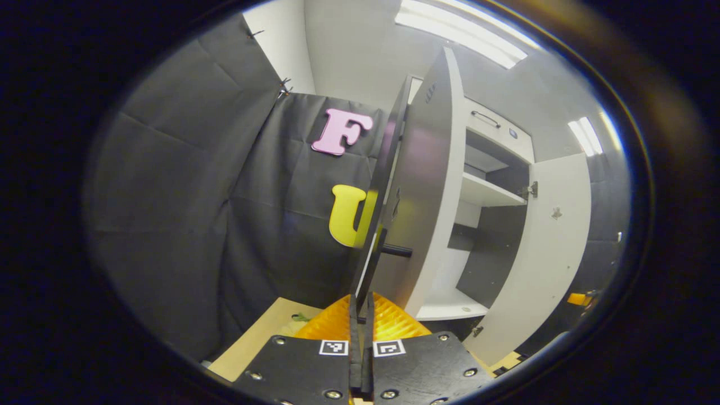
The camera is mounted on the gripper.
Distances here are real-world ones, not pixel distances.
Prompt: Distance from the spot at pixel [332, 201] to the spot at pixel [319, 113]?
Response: 35.6 cm

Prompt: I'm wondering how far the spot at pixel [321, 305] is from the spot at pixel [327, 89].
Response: 196.1 cm

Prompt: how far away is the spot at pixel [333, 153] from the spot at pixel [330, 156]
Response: 1.3 cm

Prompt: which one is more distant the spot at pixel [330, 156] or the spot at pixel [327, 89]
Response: the spot at pixel [327, 89]

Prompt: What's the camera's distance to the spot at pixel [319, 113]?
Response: 54.1 cm

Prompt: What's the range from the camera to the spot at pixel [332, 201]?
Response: 51.8 cm

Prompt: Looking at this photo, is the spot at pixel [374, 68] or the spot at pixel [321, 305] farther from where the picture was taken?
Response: the spot at pixel [374, 68]

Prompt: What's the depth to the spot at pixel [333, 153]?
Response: 53.0 cm

